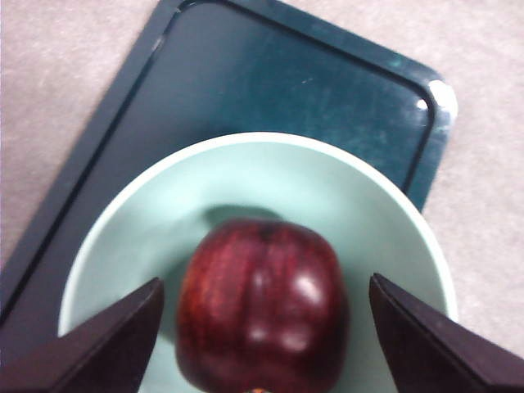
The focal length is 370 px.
**Select the object closer to the gripper's fingertips: the pale green bowl at [368, 204] or the dark tray at [269, 81].**
The pale green bowl.

**Judging by depth from the camera, is the plum closer or farther than the dark tray at [269, 81]?**
Closer.

**If the pale green bowl at [368, 204] were picked up and set down at the plum, which way would it have moved across the image: left or right?**
Left.

**To bring the plum over to the dark tray at [269, 81], does the robot need to move it down or up in the image?**
Up.

